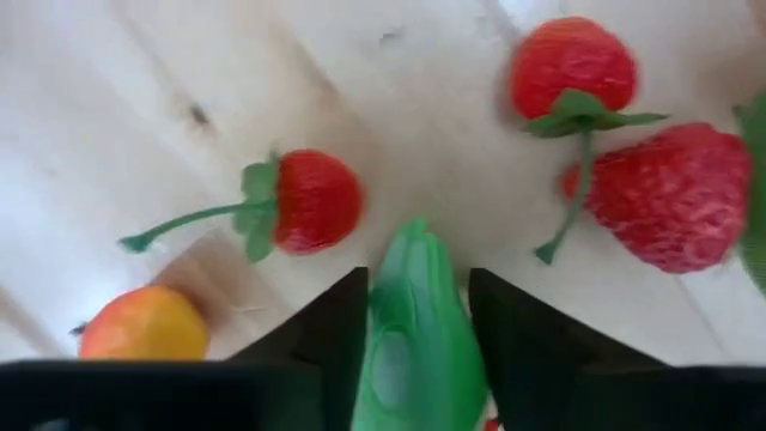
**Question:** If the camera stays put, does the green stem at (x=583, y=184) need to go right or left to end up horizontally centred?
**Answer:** left

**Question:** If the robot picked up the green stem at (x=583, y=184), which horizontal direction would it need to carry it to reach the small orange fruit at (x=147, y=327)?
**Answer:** left

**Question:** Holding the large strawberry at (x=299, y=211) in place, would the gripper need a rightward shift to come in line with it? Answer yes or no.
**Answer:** no

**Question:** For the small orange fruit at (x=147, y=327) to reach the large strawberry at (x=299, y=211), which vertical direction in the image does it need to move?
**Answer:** up

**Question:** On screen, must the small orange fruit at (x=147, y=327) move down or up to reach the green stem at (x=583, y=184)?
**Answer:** up

